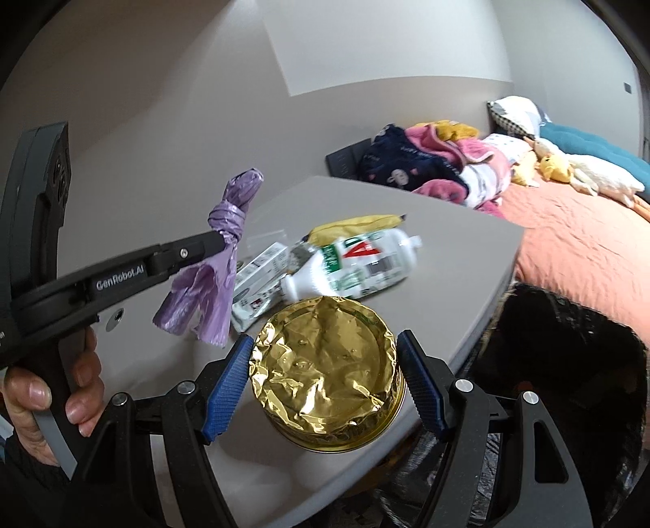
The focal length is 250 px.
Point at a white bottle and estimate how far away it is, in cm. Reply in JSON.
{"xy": [357, 266], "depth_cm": 25.3}
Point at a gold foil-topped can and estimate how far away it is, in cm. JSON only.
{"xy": [326, 376], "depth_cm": 10.0}
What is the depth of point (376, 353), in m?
0.10
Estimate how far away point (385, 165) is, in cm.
57.7
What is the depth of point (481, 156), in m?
0.62
